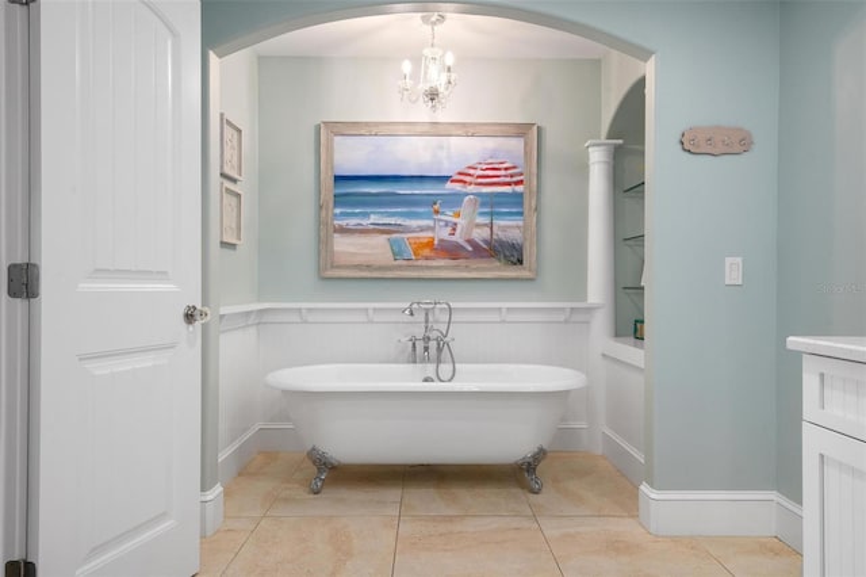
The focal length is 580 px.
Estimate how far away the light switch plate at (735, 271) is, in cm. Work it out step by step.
Opposite edges: (733, 256), (733, 285)
True size ~ 12.6 cm
Size in the image = 285 - 256 = 29 px
Distance = focal length * true size / size in the image = 580 * 12.6 / 29 = 252.0 cm
